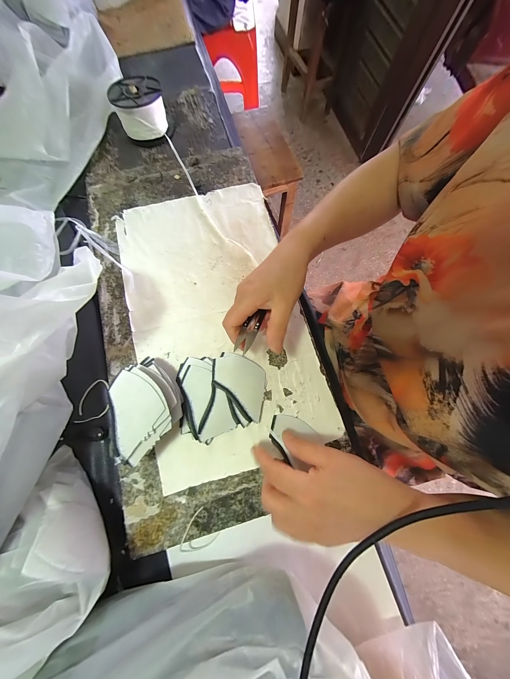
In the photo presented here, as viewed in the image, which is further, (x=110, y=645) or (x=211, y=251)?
(x=211, y=251)

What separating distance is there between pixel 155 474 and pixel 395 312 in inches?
14.68

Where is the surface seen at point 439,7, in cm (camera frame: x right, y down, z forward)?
(74.3, -133.9, 88.1)

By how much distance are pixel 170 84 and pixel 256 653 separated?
103.2cm

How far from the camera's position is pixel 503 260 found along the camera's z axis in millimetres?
179

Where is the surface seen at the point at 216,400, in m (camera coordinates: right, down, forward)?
(-0.050, 0.079, 0.284)

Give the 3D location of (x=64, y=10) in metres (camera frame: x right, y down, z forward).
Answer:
(-0.380, -0.657, 0.436)

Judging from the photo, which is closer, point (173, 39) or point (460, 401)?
point (460, 401)

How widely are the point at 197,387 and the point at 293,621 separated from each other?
0.239m

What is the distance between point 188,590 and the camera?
0.806 feet

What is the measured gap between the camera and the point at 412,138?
25.3 centimetres

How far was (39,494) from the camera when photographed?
250 millimetres

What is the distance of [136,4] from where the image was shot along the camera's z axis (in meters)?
0.540

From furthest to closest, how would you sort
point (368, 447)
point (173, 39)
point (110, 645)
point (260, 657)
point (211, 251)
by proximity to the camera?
point (173, 39) > point (368, 447) > point (211, 251) > point (110, 645) > point (260, 657)

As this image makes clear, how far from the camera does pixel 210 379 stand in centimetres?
29.2

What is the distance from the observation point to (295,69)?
148.3 centimetres

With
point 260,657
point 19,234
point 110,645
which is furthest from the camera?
point 19,234

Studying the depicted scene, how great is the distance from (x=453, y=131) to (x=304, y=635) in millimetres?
489

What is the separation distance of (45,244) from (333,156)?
1.811 m

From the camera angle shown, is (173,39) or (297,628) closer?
(297,628)

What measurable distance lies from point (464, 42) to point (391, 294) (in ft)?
6.319

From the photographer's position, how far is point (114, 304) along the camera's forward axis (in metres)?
0.335

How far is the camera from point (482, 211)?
0.203 meters
